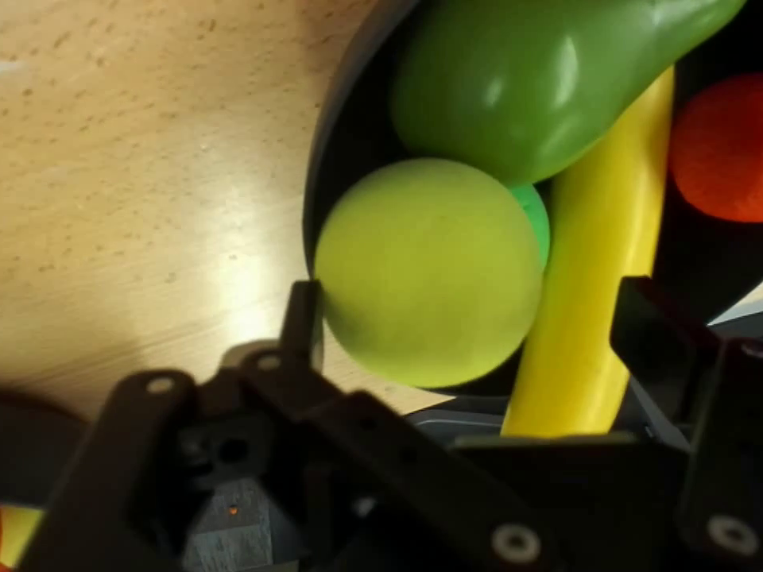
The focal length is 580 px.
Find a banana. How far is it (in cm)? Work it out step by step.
Pixel: (567, 382)
Edge pixels: (552, 244), (652, 264)
Span in the image = √((652 - 552)² + (264 - 244)²) = 102 px
Physical span ≈ 3.4 cm
Depth = focal length · physical span / span in the image = 580 · 3.4 / 102 = 19.3 cm
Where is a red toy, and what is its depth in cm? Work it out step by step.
Pixel: (754, 148)
Edge pixels: (755, 72), (755, 222)
Span in the image = 222 - 72 = 150 px
Physical span ≈ 4.4 cm
Depth = focal length · physical span / span in the image = 580 · 4.4 / 150 = 17.0 cm
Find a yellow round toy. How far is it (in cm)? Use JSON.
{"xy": [431, 270], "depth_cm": 14.7}
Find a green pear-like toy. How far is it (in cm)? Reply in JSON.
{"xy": [513, 87], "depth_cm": 15.1}
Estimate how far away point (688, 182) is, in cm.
18.6
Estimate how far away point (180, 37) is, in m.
0.176
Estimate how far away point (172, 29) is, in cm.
17.4
